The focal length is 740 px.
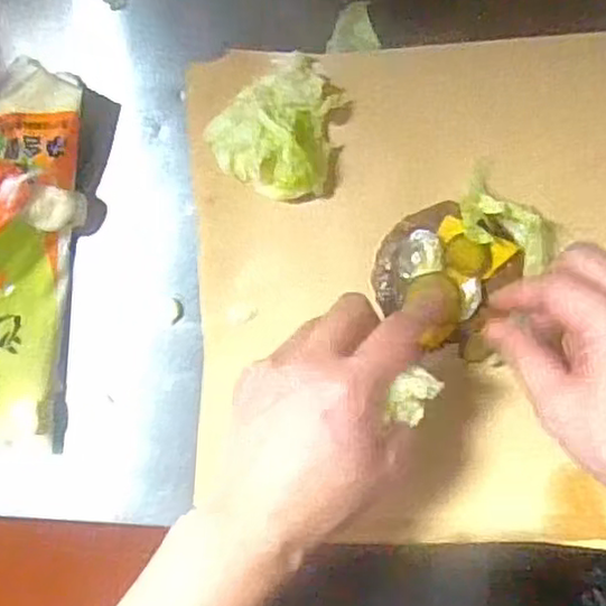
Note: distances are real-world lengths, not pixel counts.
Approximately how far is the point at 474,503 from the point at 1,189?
0.356 meters

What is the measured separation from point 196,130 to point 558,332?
0.254 meters

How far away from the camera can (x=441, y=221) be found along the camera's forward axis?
44.8 centimetres

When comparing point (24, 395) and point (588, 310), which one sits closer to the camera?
point (588, 310)

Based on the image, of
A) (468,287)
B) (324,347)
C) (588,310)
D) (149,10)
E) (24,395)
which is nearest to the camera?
(588,310)

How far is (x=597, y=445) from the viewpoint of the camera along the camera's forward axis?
0.357 m

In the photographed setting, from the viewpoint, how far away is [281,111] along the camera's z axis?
44.2 cm

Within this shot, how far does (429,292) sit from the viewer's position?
0.423 metres

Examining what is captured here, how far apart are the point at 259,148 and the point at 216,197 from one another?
5.6 centimetres

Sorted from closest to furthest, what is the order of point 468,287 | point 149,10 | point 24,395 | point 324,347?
point 324,347, point 468,287, point 24,395, point 149,10

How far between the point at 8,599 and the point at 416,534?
4.657 feet

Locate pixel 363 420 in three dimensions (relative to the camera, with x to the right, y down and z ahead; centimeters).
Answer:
(3.1, 6.0, 37.7)

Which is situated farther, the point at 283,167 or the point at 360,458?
the point at 283,167

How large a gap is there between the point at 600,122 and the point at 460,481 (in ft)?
0.801

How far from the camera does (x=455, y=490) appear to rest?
19.09 inches

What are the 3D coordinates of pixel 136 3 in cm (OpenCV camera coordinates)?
(-17.8, -32.0, 79.6)

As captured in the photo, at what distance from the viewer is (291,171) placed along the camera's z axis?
443mm

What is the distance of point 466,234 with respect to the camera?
1.451 ft

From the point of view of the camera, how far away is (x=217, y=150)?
46.0 cm

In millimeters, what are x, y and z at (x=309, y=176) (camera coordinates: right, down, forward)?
(4, -77, 448)

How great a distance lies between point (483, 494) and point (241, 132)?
277 millimetres

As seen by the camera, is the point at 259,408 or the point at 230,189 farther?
the point at 230,189

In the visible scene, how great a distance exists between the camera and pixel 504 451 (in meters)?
0.487
